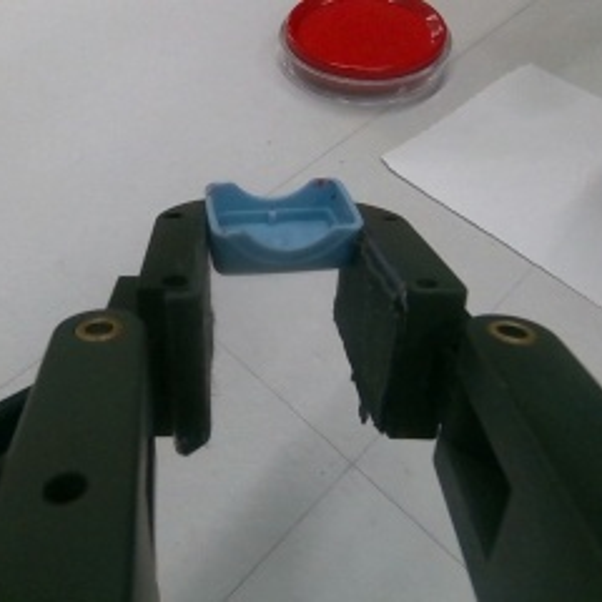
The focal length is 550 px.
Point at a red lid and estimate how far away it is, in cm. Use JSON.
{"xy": [357, 38], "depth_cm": 25.5}
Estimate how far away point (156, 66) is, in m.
0.27
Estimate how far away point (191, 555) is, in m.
0.14
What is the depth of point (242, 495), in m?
0.15
